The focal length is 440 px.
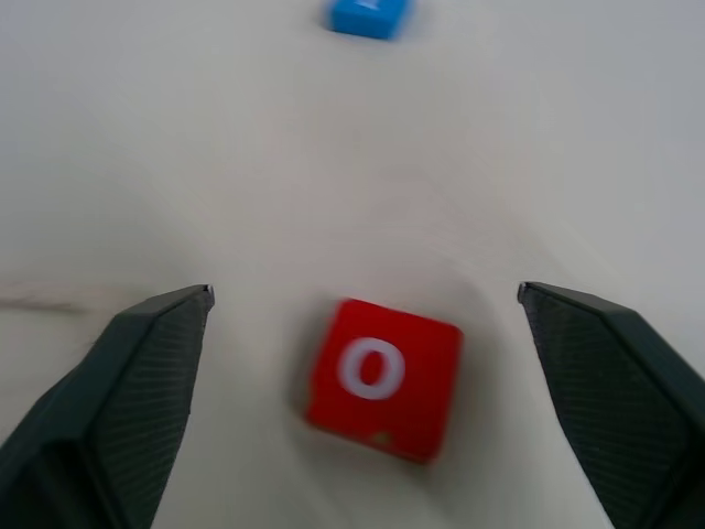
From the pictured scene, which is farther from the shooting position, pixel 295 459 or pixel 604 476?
pixel 295 459

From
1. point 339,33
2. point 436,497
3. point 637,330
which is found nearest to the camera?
point 637,330

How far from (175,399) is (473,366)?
71 mm

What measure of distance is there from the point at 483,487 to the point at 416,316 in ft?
0.132

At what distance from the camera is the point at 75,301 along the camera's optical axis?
123mm

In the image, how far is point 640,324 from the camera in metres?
0.071

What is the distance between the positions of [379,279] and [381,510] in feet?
0.194

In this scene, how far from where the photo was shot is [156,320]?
0.241 ft

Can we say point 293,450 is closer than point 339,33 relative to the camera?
Yes

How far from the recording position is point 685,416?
56mm

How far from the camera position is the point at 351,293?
0.124m

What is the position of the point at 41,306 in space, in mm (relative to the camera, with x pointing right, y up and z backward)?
(-87, -12, -123)

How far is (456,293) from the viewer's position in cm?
12.1

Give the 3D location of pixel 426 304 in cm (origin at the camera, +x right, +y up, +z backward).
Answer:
(2.2, -1.1, -12.1)

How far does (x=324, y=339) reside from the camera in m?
0.118

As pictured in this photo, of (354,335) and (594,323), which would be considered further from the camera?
(354,335)

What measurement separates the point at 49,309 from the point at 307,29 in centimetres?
15.4

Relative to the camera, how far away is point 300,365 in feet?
0.377

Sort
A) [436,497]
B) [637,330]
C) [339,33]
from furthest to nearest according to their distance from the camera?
[339,33] → [436,497] → [637,330]

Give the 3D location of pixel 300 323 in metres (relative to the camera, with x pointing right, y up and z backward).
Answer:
(-0.013, -0.017, -0.121)

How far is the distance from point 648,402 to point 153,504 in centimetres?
7.8

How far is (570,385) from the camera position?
8.0 cm
